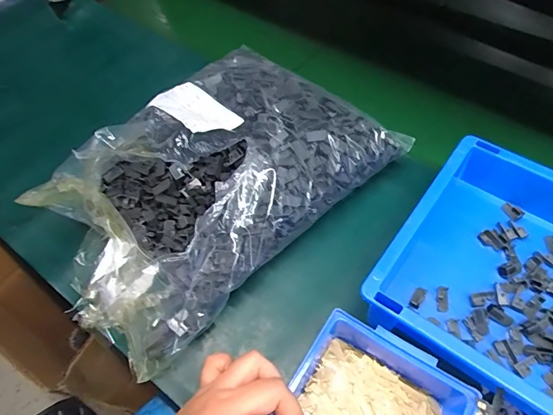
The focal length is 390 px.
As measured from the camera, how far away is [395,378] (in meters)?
0.332

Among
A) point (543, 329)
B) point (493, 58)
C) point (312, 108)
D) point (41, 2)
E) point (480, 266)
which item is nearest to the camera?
point (543, 329)

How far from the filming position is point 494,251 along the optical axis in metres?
0.379

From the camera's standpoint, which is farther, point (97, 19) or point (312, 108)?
point (97, 19)

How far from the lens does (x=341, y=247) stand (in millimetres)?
415

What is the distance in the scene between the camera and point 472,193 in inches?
16.33

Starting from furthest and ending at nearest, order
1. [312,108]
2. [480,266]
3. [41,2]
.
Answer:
1. [41,2]
2. [312,108]
3. [480,266]

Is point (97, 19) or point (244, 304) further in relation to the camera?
point (97, 19)

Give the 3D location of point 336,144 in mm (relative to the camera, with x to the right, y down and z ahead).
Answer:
(63, -65, 404)

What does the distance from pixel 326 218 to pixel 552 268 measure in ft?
0.726

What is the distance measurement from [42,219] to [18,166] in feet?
0.352

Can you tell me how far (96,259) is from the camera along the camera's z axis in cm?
38.7

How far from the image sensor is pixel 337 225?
1.400ft

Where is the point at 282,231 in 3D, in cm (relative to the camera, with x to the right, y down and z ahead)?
(0.6, 2.3, 38.3)

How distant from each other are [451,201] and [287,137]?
0.186 metres

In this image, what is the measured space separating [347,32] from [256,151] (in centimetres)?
36.8

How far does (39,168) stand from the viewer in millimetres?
500

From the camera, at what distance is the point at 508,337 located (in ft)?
1.094

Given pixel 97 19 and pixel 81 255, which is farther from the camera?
pixel 97 19

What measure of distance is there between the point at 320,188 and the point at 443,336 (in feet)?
0.566

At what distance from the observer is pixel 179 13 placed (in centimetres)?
71.7

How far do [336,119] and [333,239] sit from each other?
5.02 inches

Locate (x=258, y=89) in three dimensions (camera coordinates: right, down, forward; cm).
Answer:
(-1.8, -12.5, 42.0)
